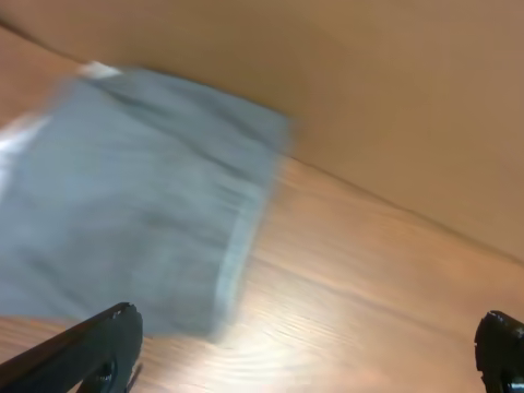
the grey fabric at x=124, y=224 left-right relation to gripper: left
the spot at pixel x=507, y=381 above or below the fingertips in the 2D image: below
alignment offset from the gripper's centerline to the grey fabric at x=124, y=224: left by 7.7 inches; down by 4.6 inches
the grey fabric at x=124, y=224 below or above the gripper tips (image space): above
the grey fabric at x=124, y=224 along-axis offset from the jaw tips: 9.9 inches
